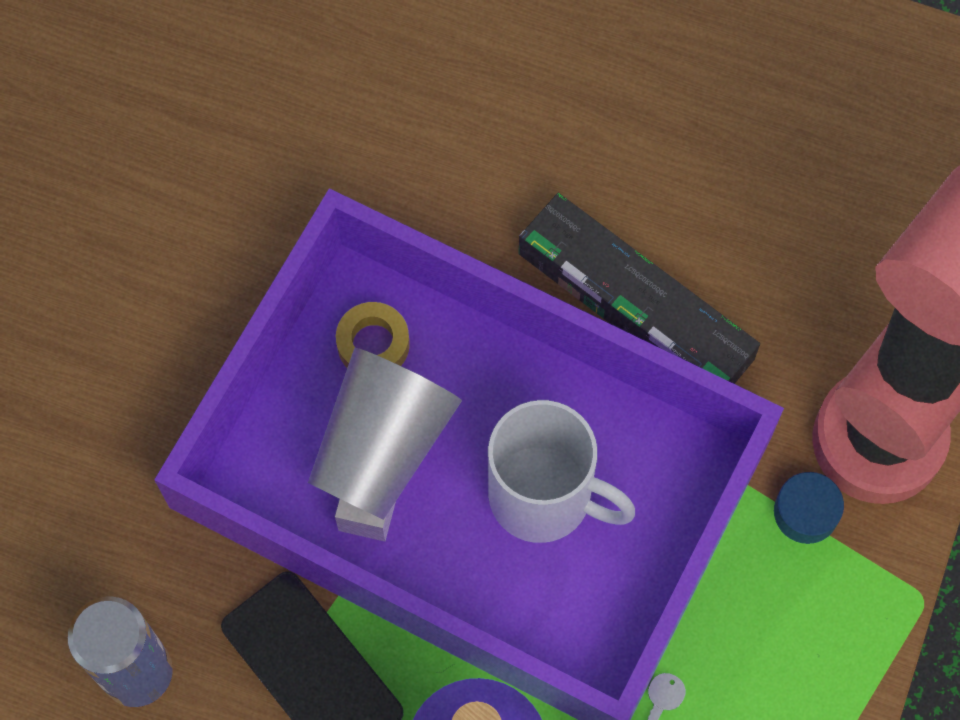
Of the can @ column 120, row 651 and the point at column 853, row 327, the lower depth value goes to the can @ column 120, row 651.
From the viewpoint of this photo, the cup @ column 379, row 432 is 4.8 ft away.
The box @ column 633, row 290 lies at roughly 5.2 ft from the camera.
